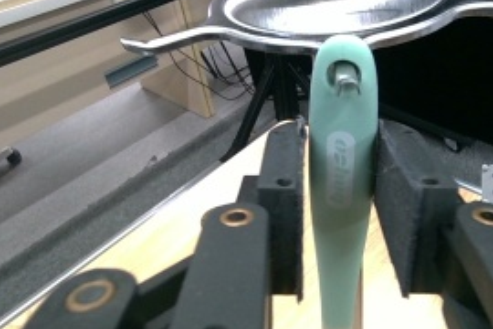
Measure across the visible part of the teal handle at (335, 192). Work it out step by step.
Physical size ≈ 1.8 cm
Edge pixels: (311, 192), (371, 192)
Size in pixels = 371 - 311 = 60 px
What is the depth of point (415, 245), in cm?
7.9
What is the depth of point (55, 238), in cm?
141.7
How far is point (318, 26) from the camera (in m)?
0.092
